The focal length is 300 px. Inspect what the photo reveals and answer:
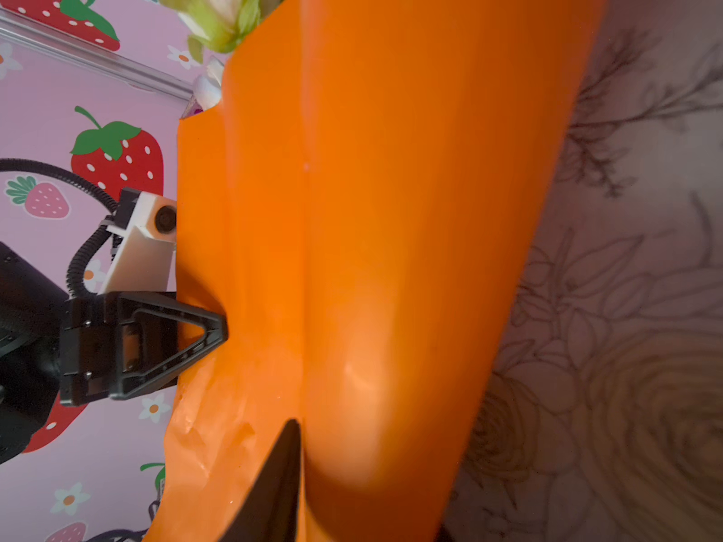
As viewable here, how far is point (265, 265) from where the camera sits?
14.4 centimetres

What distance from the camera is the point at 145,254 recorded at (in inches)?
8.74

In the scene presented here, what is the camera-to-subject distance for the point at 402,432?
0.075 meters

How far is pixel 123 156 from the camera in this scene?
0.608 m

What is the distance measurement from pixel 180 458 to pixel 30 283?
0.545 feet

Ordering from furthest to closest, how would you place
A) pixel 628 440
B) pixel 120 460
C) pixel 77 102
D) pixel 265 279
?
pixel 120 460, pixel 77 102, pixel 265 279, pixel 628 440

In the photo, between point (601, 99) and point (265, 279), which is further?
point (265, 279)

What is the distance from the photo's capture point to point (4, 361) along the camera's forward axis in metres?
0.206

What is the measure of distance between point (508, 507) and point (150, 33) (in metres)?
0.756

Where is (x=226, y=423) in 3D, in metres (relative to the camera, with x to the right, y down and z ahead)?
(-0.084, 0.089, 0.184)

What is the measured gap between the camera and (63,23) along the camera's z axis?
0.492 metres

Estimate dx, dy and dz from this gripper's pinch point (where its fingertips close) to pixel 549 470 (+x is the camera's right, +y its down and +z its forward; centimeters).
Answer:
(5.3, -0.5, -1.9)

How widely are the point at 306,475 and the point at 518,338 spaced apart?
0.216 ft

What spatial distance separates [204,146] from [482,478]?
0.719ft

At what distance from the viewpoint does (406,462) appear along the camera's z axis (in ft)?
0.244

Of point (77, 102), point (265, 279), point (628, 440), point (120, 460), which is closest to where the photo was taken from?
point (628, 440)

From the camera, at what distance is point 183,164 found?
20.8 centimetres

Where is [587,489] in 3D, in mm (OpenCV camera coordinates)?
(48, 43, 70)

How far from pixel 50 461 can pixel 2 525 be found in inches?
4.73

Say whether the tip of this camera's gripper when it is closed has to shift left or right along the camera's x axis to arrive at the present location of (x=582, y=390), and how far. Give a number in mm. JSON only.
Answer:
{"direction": "right", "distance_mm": 58}

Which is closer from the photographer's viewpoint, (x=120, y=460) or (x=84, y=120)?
(x=84, y=120)

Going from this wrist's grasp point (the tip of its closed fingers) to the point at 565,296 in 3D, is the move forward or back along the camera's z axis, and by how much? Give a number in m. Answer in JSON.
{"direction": "back", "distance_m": 0.018}

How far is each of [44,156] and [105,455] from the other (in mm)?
594

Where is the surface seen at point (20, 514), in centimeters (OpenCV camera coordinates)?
(-67.0, 44.8, 54.8)

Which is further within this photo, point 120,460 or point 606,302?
point 120,460

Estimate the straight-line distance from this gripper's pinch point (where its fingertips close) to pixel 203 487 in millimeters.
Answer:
157

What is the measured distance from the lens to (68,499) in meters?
0.590
